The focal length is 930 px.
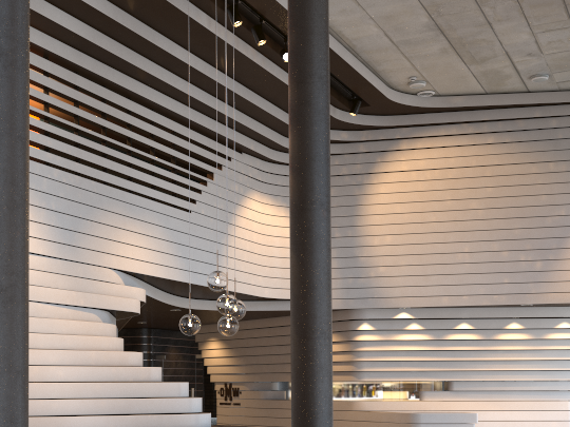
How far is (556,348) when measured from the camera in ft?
54.9

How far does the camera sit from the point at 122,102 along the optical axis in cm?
1234

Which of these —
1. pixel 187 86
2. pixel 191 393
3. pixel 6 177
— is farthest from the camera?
pixel 191 393

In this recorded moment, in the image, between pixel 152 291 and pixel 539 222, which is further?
pixel 539 222

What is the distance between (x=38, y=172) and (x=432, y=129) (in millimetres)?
8026

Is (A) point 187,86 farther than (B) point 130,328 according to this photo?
No

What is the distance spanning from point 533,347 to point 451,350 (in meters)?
1.39

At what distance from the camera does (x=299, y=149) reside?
8636mm

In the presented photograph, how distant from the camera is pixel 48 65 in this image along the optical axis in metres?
10.9

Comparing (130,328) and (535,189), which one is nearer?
(535,189)

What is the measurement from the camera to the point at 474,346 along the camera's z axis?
16684mm

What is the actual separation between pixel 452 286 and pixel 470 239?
83cm

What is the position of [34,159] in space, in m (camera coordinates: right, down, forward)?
(-2.84, -0.62, 10.50)

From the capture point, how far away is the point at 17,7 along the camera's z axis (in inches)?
183

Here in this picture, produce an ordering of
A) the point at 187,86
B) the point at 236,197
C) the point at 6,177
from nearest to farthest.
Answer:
1. the point at 6,177
2. the point at 187,86
3. the point at 236,197

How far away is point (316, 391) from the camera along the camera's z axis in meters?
8.22

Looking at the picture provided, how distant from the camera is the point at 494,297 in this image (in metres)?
15.9

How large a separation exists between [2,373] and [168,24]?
26.1 ft

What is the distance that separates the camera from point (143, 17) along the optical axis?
1136 cm

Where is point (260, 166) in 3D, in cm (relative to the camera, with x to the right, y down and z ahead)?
(-43, -79, 1608)

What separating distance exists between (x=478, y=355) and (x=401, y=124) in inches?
168

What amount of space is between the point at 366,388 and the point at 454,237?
10.6 ft

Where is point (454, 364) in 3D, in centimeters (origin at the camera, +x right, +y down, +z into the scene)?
(300, 269, 1679)
